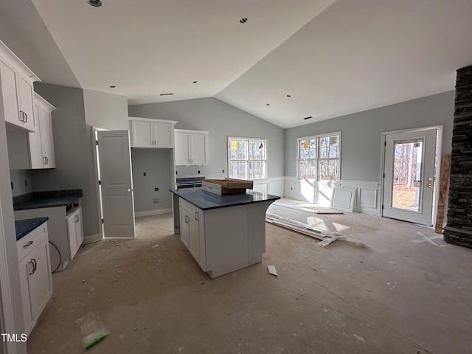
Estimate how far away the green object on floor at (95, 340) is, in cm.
156.5
